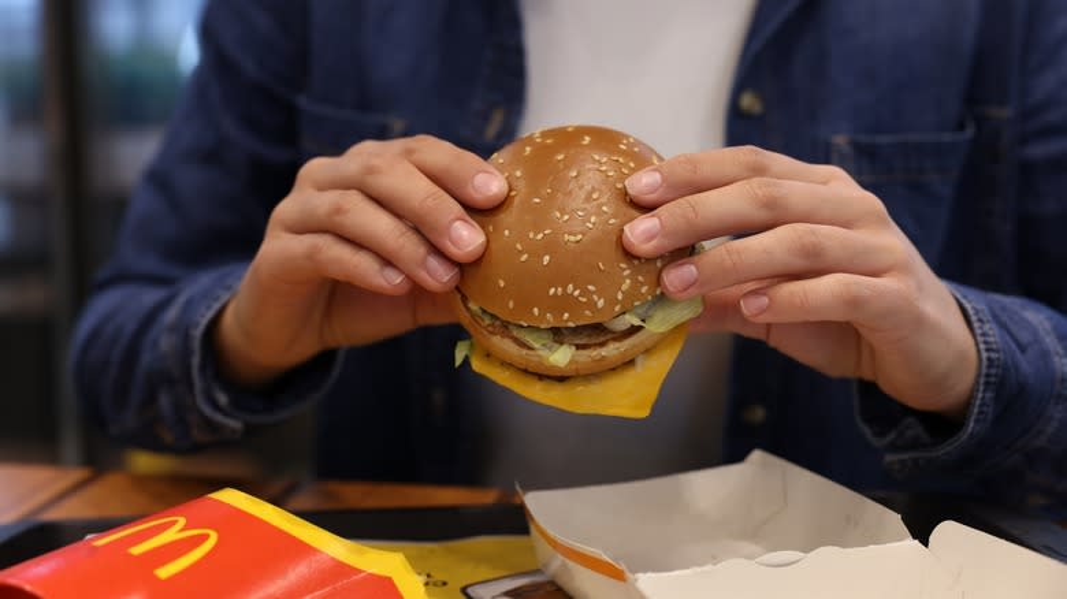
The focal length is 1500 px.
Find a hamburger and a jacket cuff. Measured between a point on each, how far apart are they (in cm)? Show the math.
Hamburger: pixel (569, 279), depth ≈ 62.0 cm
Jacket cuff: pixel (988, 404), depth ≈ 67.5 cm
Offset in the image plane ≈ 19.8 cm
Depth offset = 67.5 − 62.0 = 5.5 cm
Straight-line distance = √(offset in the image plane² + depth offset²) = √(19.8² + 5.5²) = 20.5 cm
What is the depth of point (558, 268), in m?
0.621
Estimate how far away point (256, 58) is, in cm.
85.1
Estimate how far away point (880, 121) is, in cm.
79.2
